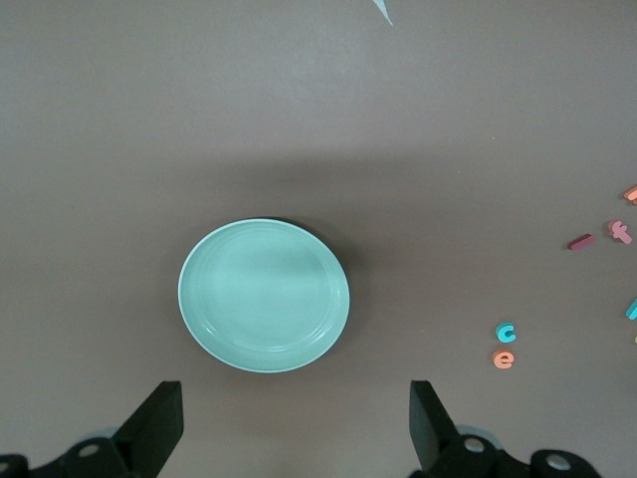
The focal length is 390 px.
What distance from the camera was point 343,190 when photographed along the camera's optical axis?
0.432m

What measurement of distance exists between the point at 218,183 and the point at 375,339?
0.272m

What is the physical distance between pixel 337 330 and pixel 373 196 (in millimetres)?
163

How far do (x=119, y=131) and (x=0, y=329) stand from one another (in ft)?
1.010

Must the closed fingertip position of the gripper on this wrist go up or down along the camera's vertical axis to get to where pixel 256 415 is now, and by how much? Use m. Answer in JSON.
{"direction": "down", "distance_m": 0.177}

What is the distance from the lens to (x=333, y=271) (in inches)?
17.57

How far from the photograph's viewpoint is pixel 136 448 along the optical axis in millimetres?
115

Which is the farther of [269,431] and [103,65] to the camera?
[269,431]

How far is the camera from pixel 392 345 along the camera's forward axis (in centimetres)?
49.7

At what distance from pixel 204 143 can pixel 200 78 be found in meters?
0.066

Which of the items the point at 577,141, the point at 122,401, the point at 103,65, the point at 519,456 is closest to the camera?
the point at 103,65

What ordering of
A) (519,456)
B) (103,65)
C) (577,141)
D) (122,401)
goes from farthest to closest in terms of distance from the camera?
(519,456)
(122,401)
(577,141)
(103,65)

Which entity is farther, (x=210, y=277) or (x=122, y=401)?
(x=122, y=401)

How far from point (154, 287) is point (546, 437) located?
581 mm

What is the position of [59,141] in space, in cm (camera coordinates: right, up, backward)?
(-28.3, 11.0, -41.2)

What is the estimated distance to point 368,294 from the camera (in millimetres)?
473

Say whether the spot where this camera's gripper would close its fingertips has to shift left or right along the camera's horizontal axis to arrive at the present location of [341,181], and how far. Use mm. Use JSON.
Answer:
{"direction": "right", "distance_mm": 33}

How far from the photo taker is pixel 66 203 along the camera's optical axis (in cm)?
43.4

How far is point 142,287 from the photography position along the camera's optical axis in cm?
46.9

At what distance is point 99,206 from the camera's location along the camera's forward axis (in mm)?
436

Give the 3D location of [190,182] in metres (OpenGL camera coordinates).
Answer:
(-0.146, 0.067, -0.428)

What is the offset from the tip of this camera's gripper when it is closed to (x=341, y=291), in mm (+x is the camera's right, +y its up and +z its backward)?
(34, 7, -286)

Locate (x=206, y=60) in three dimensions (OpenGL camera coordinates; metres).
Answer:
(-0.116, 0.185, -0.388)

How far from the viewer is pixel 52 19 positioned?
37.5 centimetres

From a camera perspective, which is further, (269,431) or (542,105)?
(269,431)

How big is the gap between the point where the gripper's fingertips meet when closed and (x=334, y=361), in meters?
0.354

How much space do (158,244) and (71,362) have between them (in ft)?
0.708
